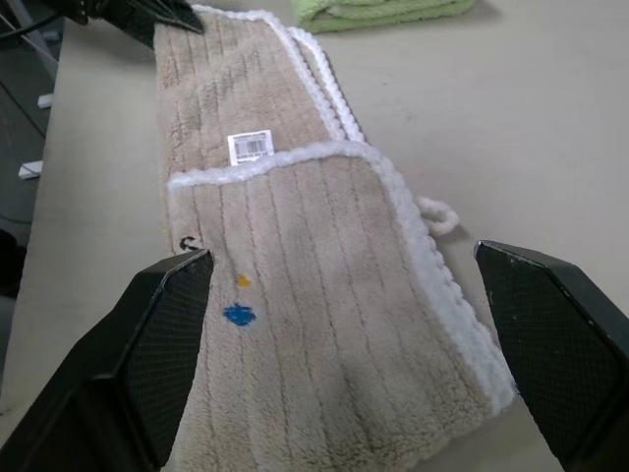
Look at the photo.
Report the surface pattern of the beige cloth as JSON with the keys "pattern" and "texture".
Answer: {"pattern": "parallel lines", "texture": "fluffy"}
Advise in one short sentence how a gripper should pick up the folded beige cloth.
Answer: Pinch the folded cloth firmly through its layers and lift slowly so that it doesn't unfold.
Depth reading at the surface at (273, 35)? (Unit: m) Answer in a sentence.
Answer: It's roughly 0.30 m from the lens.
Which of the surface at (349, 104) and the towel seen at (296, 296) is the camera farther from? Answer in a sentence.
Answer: I'd go with the surface at (349, 104).
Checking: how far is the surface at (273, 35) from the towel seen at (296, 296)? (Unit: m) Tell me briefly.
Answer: Best guess: 0.23 m.
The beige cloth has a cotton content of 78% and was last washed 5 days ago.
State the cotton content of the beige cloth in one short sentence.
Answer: The beige cloth has a cotton content of 78%.
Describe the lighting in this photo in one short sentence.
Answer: The lighting is soft and rather dim, with no harsh glare on the table.
